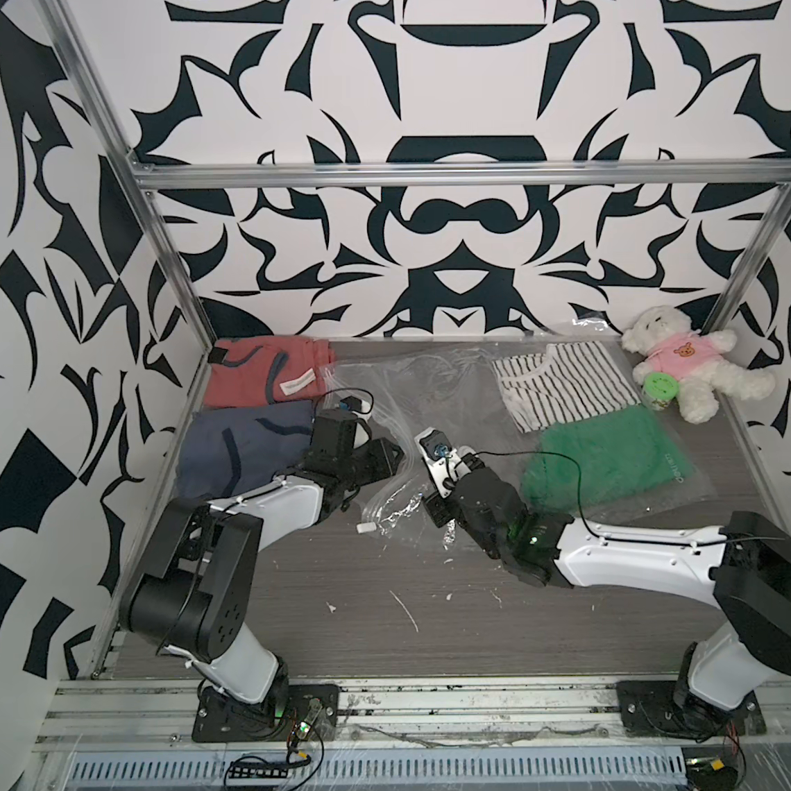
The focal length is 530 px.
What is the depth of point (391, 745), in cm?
73.1
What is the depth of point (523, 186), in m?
0.983
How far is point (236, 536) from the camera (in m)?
0.478
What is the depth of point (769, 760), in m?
0.719
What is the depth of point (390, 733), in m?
0.742
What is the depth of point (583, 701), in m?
0.769
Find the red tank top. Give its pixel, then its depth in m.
(252, 371), 1.130 m
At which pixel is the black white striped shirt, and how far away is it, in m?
(561, 383), 1.128 m
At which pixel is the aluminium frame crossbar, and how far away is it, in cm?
(776, 169), 93.6 cm
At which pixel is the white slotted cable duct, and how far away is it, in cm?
(591, 764), 71.9 cm
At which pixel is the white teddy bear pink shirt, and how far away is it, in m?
(670, 344), 1.117 m
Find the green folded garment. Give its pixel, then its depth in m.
(628, 454), 1.007 m
